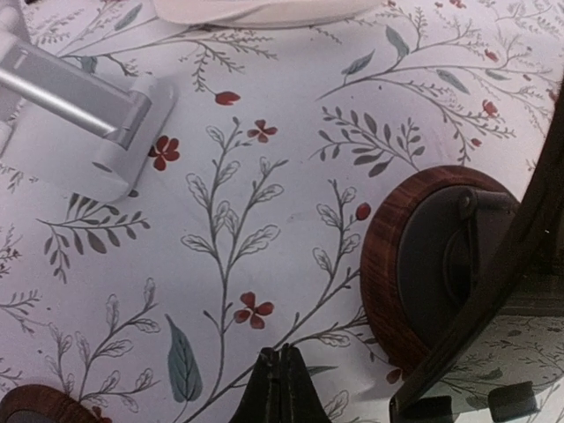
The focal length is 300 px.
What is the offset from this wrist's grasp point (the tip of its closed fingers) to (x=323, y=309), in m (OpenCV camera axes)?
(0.016, -0.014, 0.013)

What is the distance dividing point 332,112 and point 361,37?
0.06 m

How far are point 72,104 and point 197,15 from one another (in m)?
0.07

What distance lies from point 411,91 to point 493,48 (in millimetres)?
96

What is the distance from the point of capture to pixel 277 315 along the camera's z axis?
0.348 feet

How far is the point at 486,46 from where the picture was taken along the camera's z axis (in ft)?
0.50

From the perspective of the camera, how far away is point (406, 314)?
3.80 inches

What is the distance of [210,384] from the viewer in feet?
0.32

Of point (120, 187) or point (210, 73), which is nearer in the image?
point (120, 187)

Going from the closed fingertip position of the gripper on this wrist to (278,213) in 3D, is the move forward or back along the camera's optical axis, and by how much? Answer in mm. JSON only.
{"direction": "forward", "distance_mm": 24}

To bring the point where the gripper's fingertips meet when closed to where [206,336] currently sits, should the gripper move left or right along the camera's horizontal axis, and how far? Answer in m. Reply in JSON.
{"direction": "left", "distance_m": 0.028}

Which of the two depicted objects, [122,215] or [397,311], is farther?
[122,215]

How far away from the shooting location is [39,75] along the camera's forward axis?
0.275 ft

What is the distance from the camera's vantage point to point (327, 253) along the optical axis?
11.3cm

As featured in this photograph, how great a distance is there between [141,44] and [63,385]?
0.623 feet

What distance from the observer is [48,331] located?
0.10 meters

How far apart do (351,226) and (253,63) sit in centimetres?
9.6

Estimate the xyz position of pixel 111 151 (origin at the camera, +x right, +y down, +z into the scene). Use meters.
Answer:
(-0.064, -0.021, 0.102)

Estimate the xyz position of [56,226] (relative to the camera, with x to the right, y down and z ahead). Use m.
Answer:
(-0.107, 0.009, 0.118)

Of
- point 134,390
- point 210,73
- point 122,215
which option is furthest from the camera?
point 210,73

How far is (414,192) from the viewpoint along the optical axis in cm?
11.4

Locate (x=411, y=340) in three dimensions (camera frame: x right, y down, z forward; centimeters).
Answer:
(4.9, 4.9, 9.6)

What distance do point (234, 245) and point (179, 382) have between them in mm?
59

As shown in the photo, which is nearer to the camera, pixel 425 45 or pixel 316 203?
pixel 316 203

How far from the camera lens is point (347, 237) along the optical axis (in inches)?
4.51

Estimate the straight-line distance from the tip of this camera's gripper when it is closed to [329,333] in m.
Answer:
0.02

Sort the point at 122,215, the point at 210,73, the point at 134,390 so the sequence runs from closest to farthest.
the point at 134,390 → the point at 122,215 → the point at 210,73
